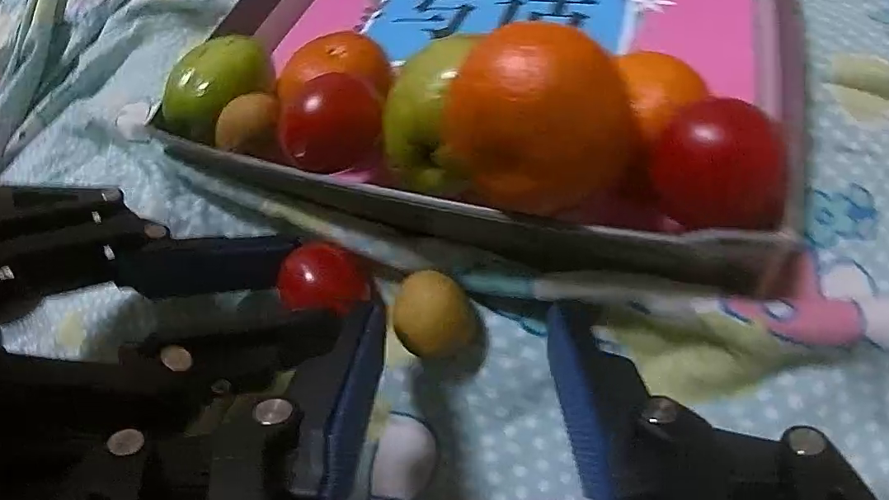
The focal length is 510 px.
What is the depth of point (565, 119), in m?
0.093
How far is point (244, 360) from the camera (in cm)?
10.8
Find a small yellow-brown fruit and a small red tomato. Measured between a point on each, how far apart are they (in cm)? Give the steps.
Small yellow-brown fruit: at (435, 308), depth ≈ 12.6 cm
Small red tomato: at (320, 276), depth ≈ 13.7 cm
Offset in the image plane ≈ 3.4 cm
Depth offset = 13.7 − 12.6 = 1.1 cm
Distance = √(offset in the image plane² + depth offset²) = √(3.4² + 1.1²) = 3.6 cm
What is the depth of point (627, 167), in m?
0.104
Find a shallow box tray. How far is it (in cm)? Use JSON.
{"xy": [773, 20], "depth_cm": 14.0}
